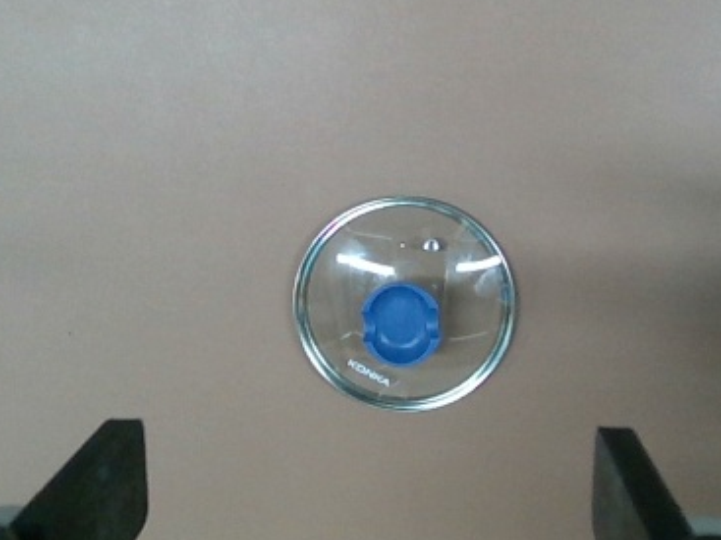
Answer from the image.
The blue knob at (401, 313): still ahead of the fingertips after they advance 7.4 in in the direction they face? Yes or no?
Yes.
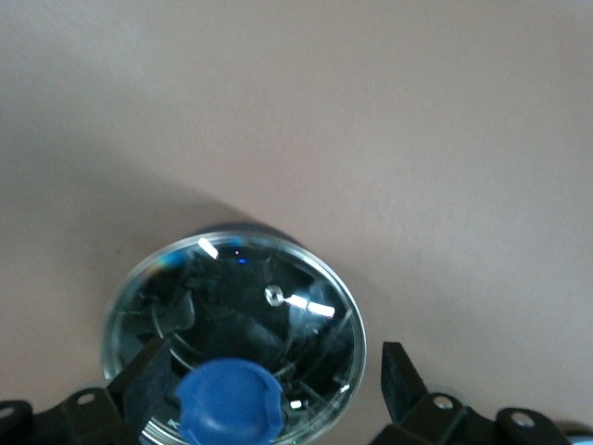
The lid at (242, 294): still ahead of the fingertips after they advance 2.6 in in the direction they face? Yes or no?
Yes.
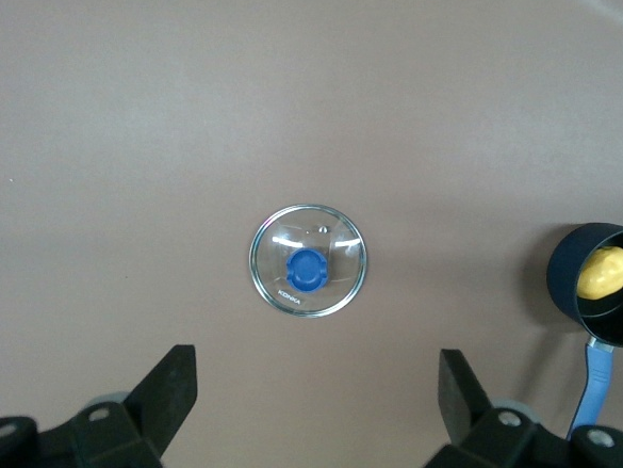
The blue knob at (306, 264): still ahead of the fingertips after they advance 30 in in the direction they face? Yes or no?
No.
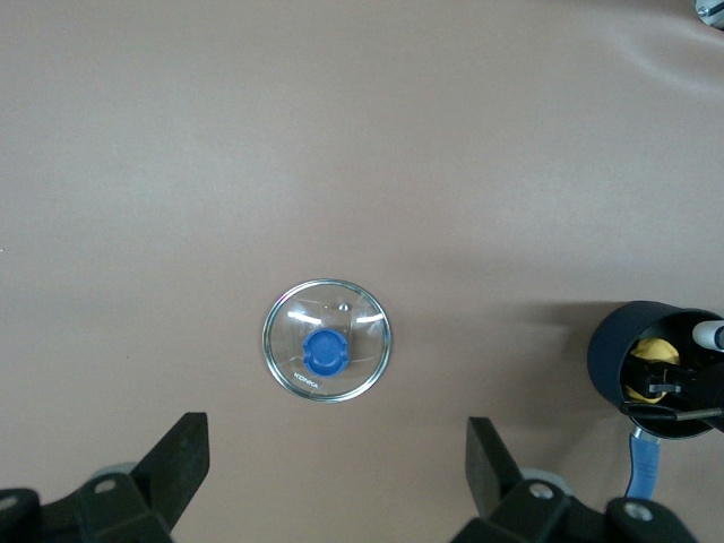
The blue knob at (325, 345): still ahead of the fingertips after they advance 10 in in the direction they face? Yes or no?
Yes.
